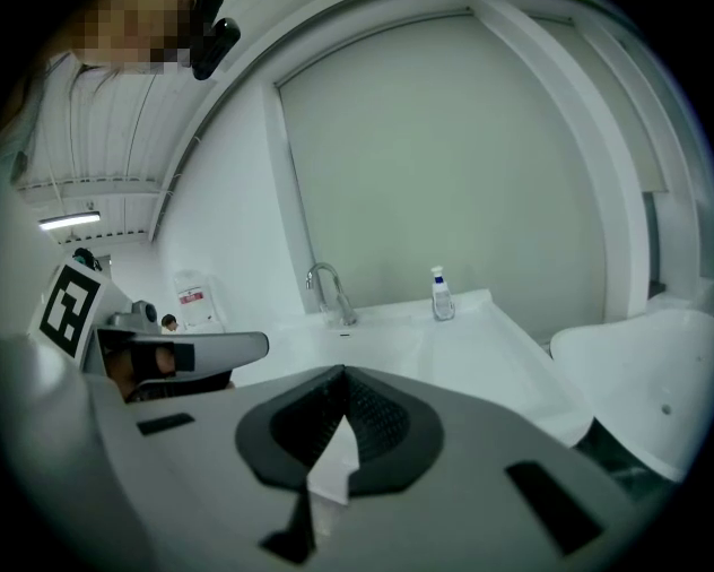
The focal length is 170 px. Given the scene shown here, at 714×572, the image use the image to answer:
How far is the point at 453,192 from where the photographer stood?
0.582 meters

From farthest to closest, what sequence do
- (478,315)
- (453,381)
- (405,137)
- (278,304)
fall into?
(278,304), (405,137), (478,315), (453,381)

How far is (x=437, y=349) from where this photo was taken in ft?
1.109

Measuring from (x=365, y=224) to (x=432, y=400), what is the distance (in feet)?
2.486

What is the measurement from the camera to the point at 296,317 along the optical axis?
2.627ft

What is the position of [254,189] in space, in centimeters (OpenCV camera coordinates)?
(-55.0, -52.4, 76.4)

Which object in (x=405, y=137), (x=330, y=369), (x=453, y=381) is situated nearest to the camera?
(x=330, y=369)

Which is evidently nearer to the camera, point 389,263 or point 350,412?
point 350,412

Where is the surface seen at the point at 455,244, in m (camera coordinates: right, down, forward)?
(0.396, -0.165, 0.621)

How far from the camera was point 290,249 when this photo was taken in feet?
2.475

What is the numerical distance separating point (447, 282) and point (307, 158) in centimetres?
94.3

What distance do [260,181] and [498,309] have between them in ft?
3.781

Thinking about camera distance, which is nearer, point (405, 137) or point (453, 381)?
point (453, 381)

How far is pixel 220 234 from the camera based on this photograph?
963 millimetres

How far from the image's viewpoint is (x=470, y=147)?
1.669 feet

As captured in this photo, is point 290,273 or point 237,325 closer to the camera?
point 290,273

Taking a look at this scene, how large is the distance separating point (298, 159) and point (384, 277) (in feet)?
2.663

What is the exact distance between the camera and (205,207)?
1.017 metres

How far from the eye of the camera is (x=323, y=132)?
723mm

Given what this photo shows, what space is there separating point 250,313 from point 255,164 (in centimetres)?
89.0

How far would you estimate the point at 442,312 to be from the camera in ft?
1.558

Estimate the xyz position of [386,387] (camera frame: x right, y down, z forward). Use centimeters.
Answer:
(1.5, 5.0, 7.7)

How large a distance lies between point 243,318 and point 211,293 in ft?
1.546
